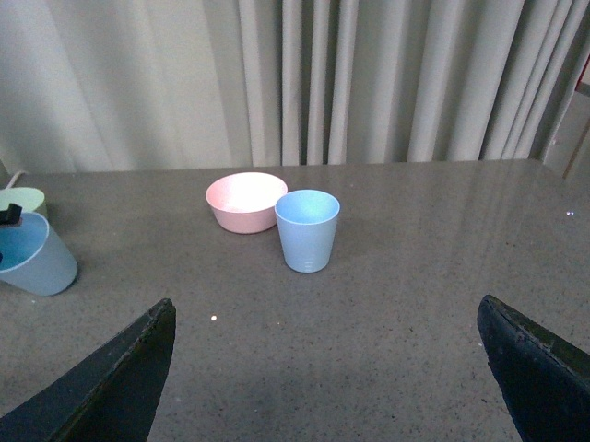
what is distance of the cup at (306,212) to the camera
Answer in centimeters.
46.8

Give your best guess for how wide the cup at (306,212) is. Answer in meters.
0.065

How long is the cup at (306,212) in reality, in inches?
4.0

